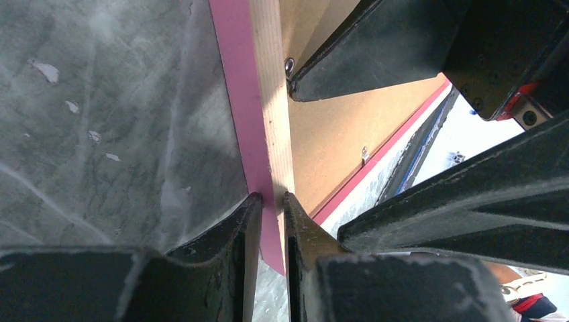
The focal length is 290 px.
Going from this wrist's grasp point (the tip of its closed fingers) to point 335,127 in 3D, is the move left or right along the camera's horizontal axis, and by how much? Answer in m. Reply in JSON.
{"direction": "right", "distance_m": 0.040}

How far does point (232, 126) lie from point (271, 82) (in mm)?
30

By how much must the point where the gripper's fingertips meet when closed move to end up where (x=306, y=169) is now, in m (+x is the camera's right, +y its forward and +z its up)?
(0.020, 0.032, 0.013)

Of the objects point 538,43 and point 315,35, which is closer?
point 538,43

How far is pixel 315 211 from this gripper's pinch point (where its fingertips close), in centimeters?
7.1

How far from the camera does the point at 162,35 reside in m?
0.09

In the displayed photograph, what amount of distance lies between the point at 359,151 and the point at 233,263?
18.2 centimetres

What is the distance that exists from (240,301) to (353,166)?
174 millimetres

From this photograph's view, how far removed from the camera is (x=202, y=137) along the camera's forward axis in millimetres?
120

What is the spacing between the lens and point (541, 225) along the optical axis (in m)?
0.08

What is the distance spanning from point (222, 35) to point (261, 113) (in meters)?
0.03

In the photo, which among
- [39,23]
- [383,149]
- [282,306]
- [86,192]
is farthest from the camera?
[383,149]

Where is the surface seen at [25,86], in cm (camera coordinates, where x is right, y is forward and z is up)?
(-6.5, 7.2, 1.9)

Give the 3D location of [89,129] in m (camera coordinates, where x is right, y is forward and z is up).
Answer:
(-0.059, 0.087, 0.010)

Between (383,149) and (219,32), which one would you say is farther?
(383,149)

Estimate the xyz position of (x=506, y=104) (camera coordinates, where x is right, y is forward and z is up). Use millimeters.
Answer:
(91, 117, 24)

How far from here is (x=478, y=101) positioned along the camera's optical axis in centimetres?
13.0

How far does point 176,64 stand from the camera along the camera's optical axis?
0.330 feet

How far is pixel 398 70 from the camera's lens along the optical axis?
0.451 feet

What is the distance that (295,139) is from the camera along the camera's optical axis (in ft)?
0.53

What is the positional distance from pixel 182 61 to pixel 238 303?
0.08 meters

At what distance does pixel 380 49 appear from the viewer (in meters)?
0.13

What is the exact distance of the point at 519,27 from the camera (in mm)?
105

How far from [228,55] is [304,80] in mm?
37

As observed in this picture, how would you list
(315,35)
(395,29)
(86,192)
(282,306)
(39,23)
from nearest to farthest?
(39,23) → (86,192) → (395,29) → (315,35) → (282,306)

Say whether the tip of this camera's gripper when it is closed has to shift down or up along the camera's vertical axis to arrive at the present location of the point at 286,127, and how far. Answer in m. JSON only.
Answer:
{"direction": "up", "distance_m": 0.033}

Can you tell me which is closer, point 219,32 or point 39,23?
point 39,23
